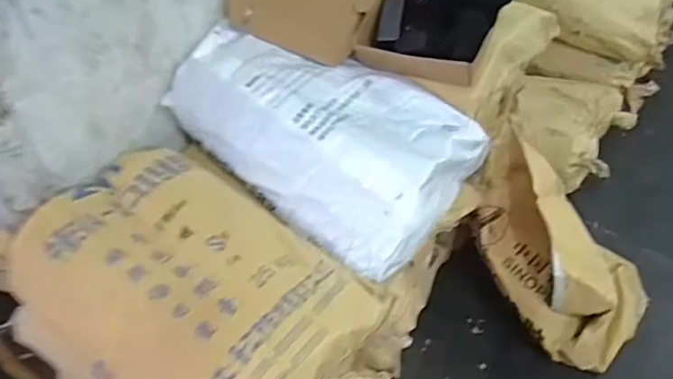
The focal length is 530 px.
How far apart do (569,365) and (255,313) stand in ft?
2.92

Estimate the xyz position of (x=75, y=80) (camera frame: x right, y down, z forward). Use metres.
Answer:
(-0.489, -0.205, 1.006)

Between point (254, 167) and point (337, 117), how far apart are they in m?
0.21

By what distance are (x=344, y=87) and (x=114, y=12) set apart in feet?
1.58

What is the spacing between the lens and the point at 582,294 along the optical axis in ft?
3.82

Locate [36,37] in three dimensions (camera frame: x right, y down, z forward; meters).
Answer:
(-0.501, -0.254, 0.897)

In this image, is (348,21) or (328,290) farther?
(348,21)

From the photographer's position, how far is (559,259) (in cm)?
114.7

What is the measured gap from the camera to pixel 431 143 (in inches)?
44.47

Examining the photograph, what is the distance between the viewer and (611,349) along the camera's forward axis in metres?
1.36

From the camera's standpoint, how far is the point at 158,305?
2.942 feet

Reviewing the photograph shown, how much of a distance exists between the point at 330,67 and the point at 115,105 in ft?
1.53

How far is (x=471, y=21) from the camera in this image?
118.0cm

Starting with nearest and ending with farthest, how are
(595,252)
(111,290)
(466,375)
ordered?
1. (111,290)
2. (595,252)
3. (466,375)

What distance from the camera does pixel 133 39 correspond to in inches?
41.97

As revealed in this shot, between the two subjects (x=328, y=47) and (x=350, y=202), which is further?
(x=328, y=47)

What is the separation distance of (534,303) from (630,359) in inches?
13.37

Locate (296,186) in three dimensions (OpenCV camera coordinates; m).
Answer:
(-0.085, -0.006, 1.113)

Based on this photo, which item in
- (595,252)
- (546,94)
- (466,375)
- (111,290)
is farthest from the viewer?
(546,94)

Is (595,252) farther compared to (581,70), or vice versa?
(581,70)

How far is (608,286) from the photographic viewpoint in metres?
1.16

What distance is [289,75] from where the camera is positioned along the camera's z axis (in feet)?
3.85

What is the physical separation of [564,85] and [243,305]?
4.699 feet
